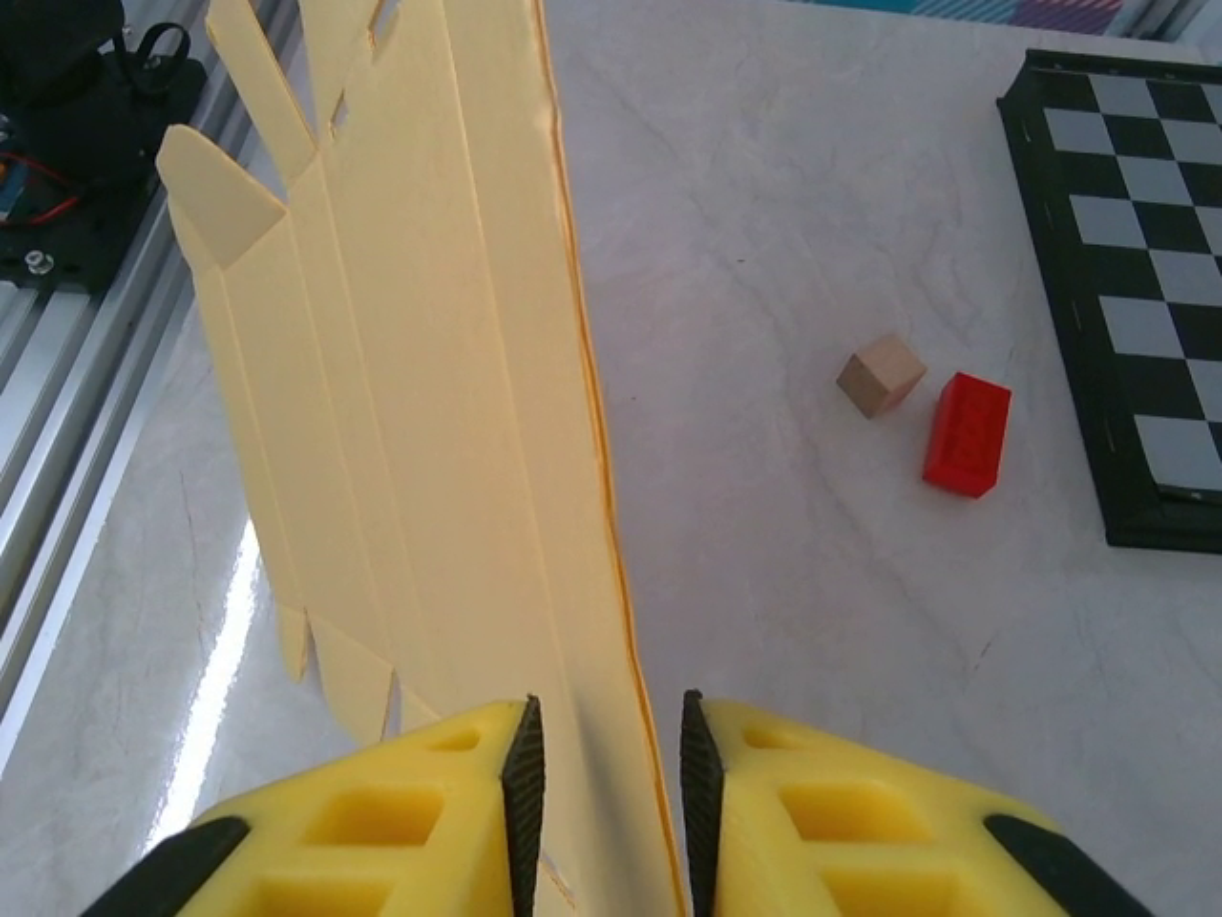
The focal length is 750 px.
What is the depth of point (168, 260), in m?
0.457
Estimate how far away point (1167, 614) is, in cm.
38.6
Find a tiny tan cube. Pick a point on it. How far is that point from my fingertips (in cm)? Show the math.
Where the fingertips would meet: at (614, 744), depth ≈ 9.3 cm
Tiny tan cube: at (881, 375), depth ≈ 40.6 cm
Ahead = object depth - fingertip depth = 40.6 - 9.3 = 31.3 cm
Right of the fingertips ≈ 15.0 cm
Down from the fingertips ≈ -8.2 cm
Straight-line distance = √(ahead² + right² + down²) = √(31.3² + 15.0² + (-8.2)²) = 35.7 cm
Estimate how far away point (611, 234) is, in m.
0.479
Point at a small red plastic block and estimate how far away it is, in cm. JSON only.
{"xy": [967, 434], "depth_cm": 40.1}
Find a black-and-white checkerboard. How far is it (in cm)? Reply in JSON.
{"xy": [1127, 287], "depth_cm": 43.2}
